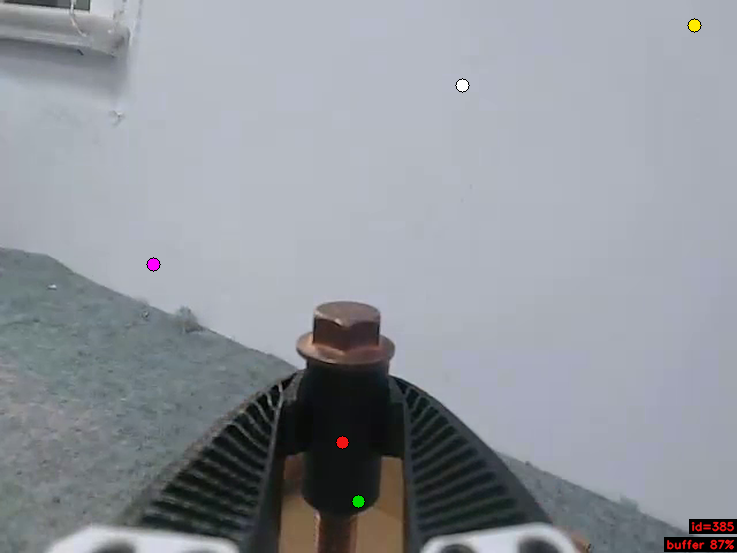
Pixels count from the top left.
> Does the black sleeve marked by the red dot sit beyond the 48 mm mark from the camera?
Yes
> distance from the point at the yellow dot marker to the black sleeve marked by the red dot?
350 mm
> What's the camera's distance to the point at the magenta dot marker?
517 mm
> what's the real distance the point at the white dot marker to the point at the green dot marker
330 mm
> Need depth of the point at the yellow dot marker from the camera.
323 mm
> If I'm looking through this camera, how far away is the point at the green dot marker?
120 mm
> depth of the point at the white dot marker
381 mm
